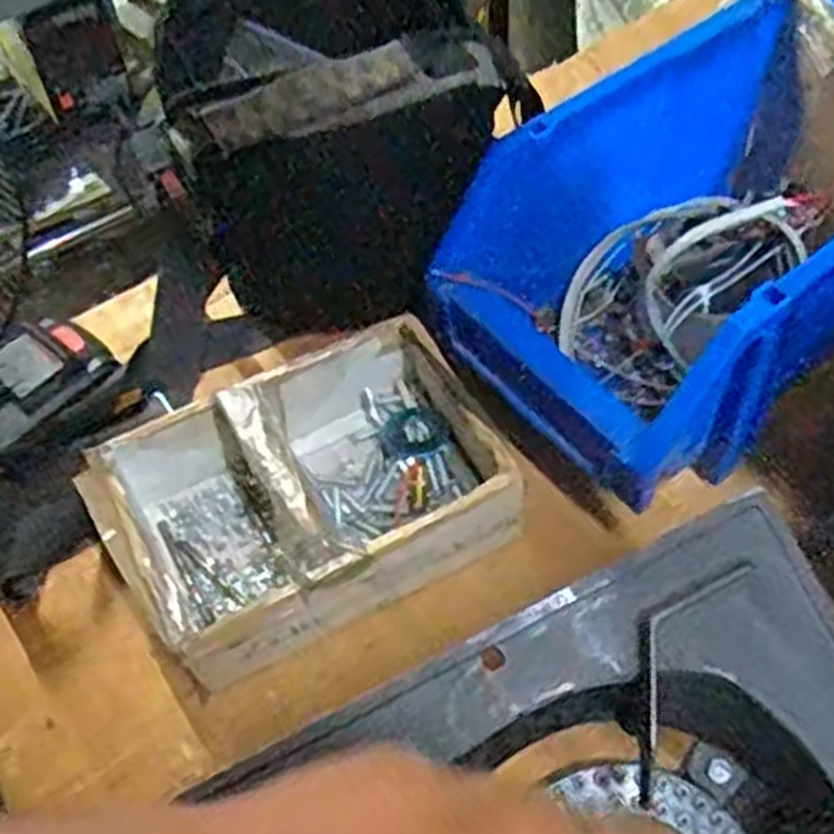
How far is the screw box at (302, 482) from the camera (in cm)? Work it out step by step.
Endpoints: (122, 577), (471, 402)
Actual size ≈ 23.9 cm
Apparent size = √((471 - 122)² + (577 - 402)²) = 390 px
Focal length ≈ 970 px
Distance from the camera = focal length × actual size / apparent size = 970 × 23.9 / 390 = 59.4 cm
